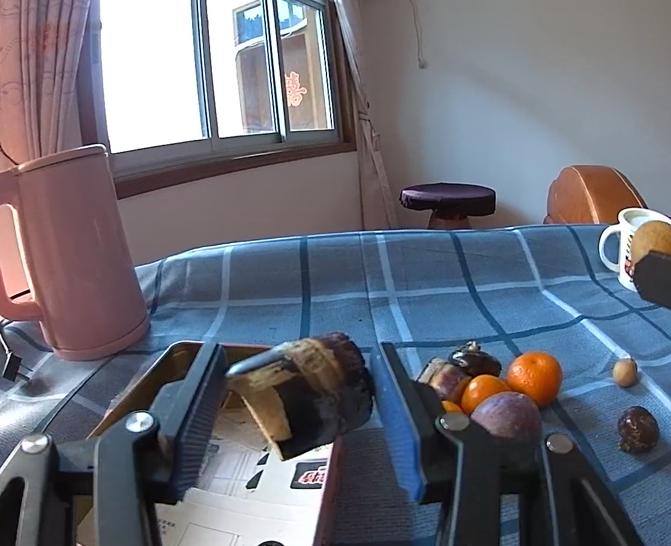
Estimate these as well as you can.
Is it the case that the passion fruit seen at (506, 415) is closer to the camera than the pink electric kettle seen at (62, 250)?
yes
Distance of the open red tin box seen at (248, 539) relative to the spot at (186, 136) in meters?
1.506
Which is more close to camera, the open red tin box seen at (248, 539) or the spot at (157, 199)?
open red tin box seen at (248, 539)
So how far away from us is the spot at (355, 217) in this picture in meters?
2.519
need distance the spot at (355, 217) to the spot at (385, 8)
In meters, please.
1.619
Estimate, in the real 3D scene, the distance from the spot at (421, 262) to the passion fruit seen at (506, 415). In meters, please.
0.298
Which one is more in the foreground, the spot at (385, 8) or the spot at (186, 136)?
spot at (186, 136)
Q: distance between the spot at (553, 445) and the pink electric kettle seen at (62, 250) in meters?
0.414
